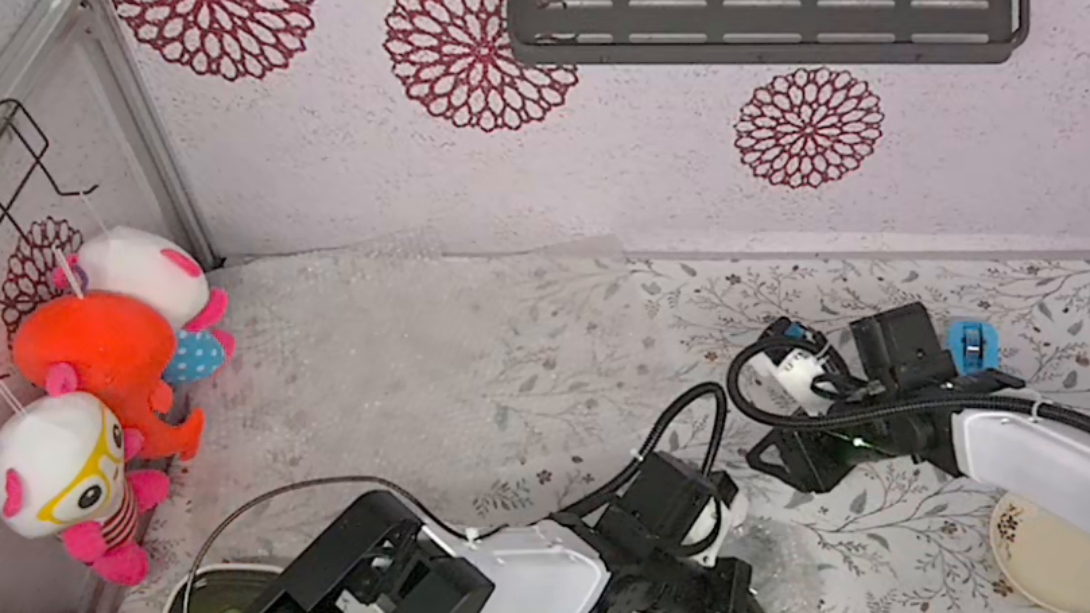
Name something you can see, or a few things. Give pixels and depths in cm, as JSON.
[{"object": "red orange plush toy", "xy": [107, 346], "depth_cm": 89.8}, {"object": "white pink plush toy", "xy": [150, 267], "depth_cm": 96.1}, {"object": "white plush doll yellow glasses", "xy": [57, 465], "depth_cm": 81.4}]
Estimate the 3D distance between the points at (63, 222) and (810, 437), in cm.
75.3
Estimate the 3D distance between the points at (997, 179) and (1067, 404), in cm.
28.6
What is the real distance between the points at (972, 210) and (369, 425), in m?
0.767
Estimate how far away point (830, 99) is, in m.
1.126
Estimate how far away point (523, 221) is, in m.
1.250
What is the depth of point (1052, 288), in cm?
122.2
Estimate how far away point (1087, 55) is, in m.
1.078
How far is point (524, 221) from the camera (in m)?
1.250
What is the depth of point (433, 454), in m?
1.051
